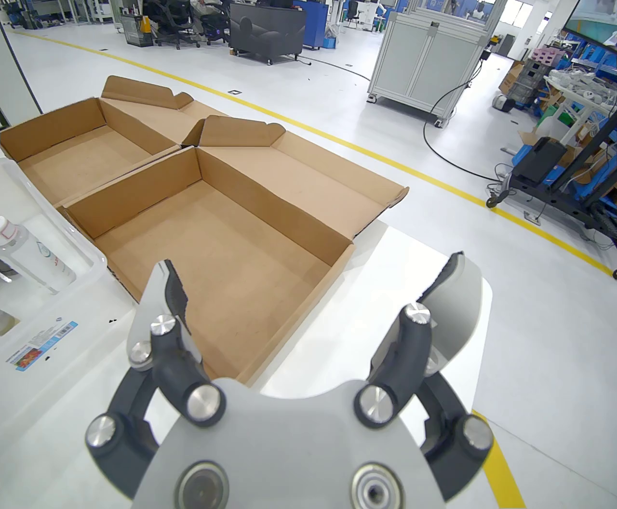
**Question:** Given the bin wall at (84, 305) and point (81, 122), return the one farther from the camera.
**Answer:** point (81, 122)

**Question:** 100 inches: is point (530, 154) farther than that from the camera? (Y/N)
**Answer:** N

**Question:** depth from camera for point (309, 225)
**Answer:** 34.0 centimetres

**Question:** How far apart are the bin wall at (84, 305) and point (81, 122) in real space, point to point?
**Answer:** 51.4 centimetres

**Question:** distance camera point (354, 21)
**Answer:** 591.0 centimetres

